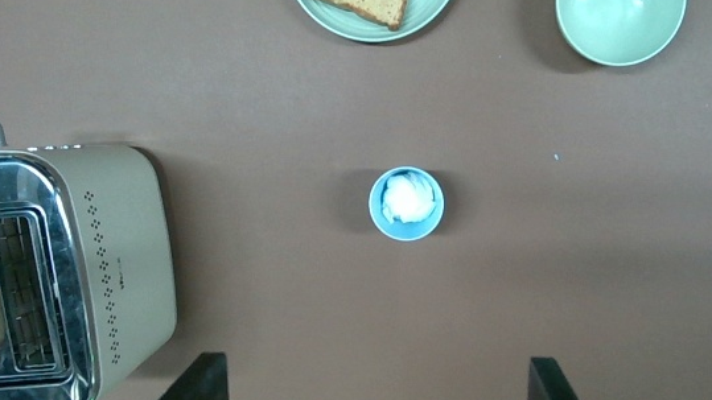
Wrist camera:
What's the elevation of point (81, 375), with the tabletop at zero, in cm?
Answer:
16.2
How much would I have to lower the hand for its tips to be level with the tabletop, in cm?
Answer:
44.6
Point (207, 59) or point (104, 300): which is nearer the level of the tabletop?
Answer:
point (207, 59)
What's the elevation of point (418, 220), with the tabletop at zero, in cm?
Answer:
2.0
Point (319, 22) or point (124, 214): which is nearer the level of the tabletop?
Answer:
point (319, 22)
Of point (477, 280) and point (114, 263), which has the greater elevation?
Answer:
point (114, 263)
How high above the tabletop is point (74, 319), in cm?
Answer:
16.5
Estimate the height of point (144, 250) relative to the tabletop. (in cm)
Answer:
6.5
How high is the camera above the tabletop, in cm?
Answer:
60.2
